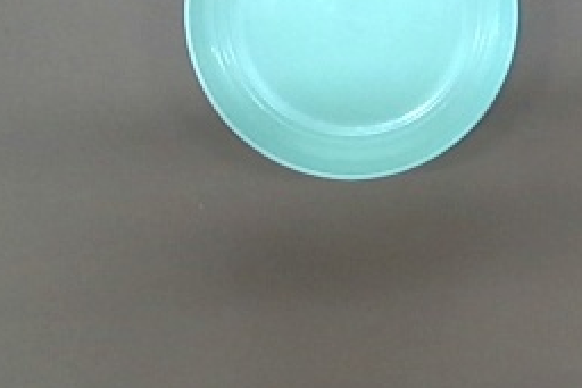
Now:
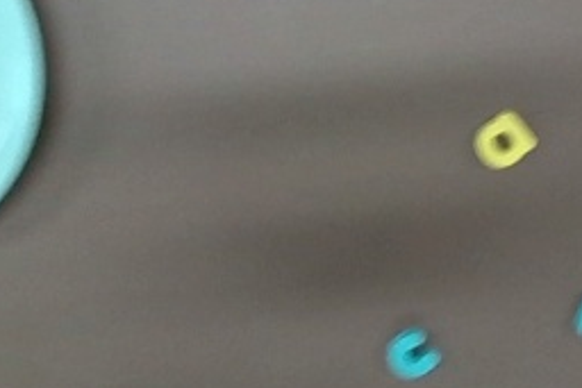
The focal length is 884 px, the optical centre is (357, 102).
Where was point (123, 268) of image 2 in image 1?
[548, 189]
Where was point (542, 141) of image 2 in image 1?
out of view
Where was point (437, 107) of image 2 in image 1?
out of view
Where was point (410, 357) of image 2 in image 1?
out of view
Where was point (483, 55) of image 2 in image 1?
out of view
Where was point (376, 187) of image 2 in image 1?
out of view
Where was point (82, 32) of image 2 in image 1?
out of view
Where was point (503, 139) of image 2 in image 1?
out of view
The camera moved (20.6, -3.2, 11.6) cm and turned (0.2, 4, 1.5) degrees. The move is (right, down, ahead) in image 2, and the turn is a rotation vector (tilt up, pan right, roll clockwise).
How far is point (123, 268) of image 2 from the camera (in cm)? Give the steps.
Same point in image 1: (548, 189)
Lens distortion: small
Corrected for the turn = (548, 189) rotated by (-0.2, -4, -1.5) degrees = (487, 187)
Parallax in x = 487 - 123 = 364 px
Pixels from centre = 487 - 357 = 130 px
Depth = (focal length * move right - pixels from centre * move ahead) / parallax = (884 * 20.6 - 130 * 11.6) / 364 = (18210.4 - 1508) / 364 = 16702.4 / 364 = 45.9 cm
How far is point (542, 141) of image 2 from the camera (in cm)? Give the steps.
Same point in image 1: out of view, so can't triangulate
Estimated depth ≈ 46.1 cm
